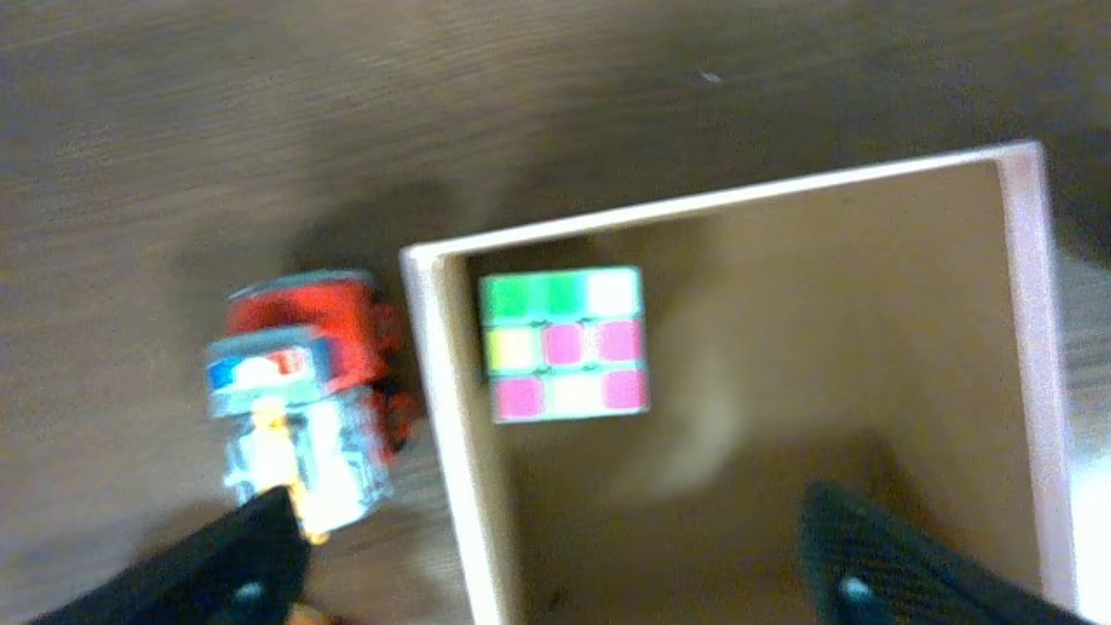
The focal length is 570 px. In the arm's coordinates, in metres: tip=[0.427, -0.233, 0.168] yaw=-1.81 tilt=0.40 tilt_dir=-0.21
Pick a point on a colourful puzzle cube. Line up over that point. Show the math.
Colourful puzzle cube: at (561, 315)
Spot straight below the gripper: (558, 385)
Offset right in the image ≈ 0.001 m
Offset up in the image ≈ 0.027 m
Image right, in the arm's axes = (cos(yaw), sin(yaw)) = (cos(-1.81), sin(-1.81)) = (-0.237, -0.972)
Image up, in the arm's axes = (-sin(yaw), cos(yaw)) = (0.972, -0.237)
Move = offset right · image right + offset up · image up = 0.001 · (-0.237, -0.972) + 0.027 · (0.972, -0.237) = (0.026, -0.007) m
New position = tip + move = (0.427, -0.233) + (0.026, -0.007) = (0.453, -0.240) m
Length of the move = √(0.026² + (-0.007)²) = 0.027 m
Already lined up (within 0.02 m)? 0.027 ≥ 0.02, so no
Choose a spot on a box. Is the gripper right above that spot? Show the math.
Box: at (851, 322)
Spot straight below the gripper: (558, 385)
Offset right in the image ≈ 0.138 m
Offset up in the image ≈ 0.021 m
Image right, in the arm's axes = (cos(yaw), sin(yaw)) = (cos(-1.81), sin(-1.81)) = (-0.237, -0.972)
Image up, in the arm's axes = (-sin(yaw), cos(yaw)) = (0.972, -0.237)
Move = offset right · image right + offset up · image up = 0.138 · (-0.237, -0.972) + 0.021 · (0.972, -0.237) = (-0.012, -0.139) m
New position = tip + move = (0.427, -0.233) + (-0.012, -0.139) = (0.415, -0.372) m
Length of the move = √((-0.012)² + (-0.139)²) = 0.140 m
Lined up (within 0.02 m)? 0.140 ≥ 0.02, so no
